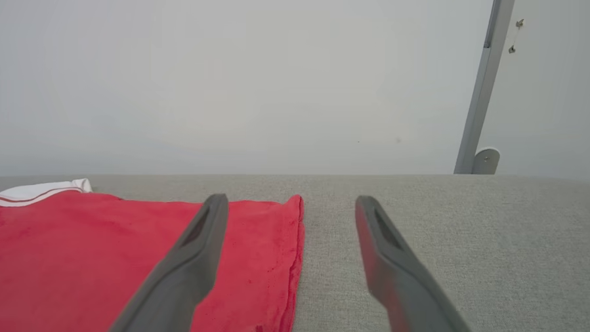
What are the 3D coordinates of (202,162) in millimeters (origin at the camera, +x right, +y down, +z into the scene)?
(-176, -7, 604)

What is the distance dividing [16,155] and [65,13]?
341 mm

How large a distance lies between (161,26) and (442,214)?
17.90 inches

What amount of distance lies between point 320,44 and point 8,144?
2.075ft

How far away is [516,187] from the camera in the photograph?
0.36 meters

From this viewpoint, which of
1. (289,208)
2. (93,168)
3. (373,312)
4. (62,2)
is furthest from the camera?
(93,168)

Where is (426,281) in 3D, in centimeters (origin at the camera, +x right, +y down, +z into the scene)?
(2.9, 2.6, 7.4)

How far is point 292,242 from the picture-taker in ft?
0.97

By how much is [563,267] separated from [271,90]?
1.360ft

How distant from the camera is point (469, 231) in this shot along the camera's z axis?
1.008ft

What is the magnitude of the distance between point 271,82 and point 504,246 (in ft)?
1.22

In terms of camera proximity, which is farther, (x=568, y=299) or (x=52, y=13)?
(x=52, y=13)

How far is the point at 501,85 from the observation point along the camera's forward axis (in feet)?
1.78

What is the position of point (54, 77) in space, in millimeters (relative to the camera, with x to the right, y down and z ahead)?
(-410, -151, 519)

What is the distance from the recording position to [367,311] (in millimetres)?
245

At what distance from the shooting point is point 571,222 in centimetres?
31.7

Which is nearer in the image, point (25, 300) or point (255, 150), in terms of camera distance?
point (25, 300)

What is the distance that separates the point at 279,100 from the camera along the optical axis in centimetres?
52.3

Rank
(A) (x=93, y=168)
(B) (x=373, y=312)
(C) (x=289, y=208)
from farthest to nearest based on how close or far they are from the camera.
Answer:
(A) (x=93, y=168) > (C) (x=289, y=208) > (B) (x=373, y=312)

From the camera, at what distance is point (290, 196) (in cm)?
35.5

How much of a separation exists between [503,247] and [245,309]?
0.755 ft

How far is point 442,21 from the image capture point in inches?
17.45

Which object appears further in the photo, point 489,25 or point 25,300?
point 489,25
